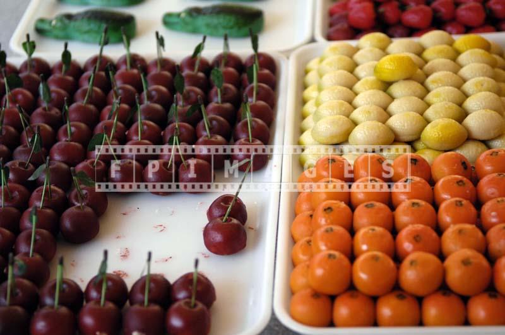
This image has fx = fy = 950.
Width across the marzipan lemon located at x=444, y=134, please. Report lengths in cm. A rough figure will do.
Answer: around 2 centimeters
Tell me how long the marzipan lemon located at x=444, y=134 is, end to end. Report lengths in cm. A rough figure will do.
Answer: around 3 centimeters
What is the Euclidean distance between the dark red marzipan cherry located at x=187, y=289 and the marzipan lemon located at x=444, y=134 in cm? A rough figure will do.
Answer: around 19 centimeters
